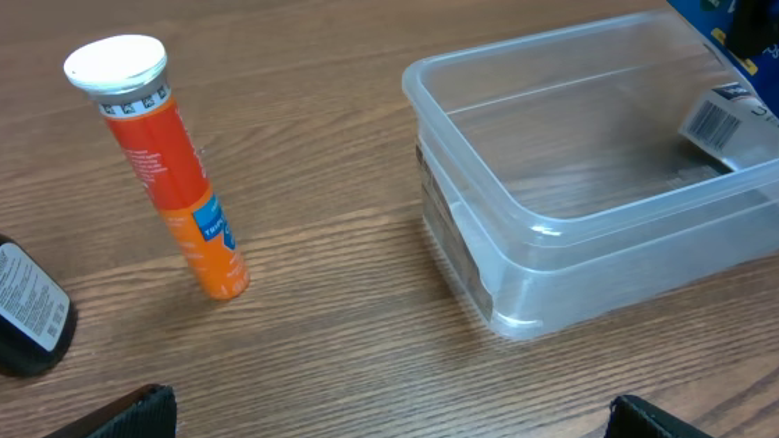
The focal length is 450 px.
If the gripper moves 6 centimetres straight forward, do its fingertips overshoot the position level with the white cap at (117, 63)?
no
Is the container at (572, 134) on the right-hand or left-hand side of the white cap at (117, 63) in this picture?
right
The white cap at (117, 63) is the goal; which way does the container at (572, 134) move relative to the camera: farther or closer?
closer
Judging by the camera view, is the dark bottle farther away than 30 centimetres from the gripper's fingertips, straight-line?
no
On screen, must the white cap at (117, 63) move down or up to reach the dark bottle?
down
